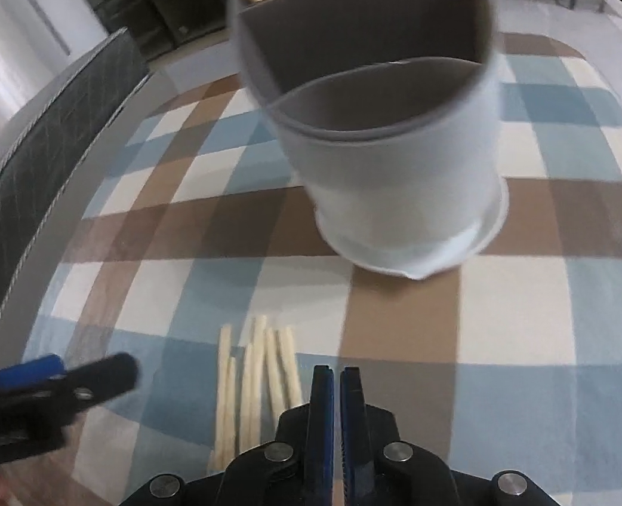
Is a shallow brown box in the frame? Nope
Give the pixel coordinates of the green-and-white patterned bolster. Green-and-white patterned bolster not visible
Where in the image can you see the grey holder? (384,147)
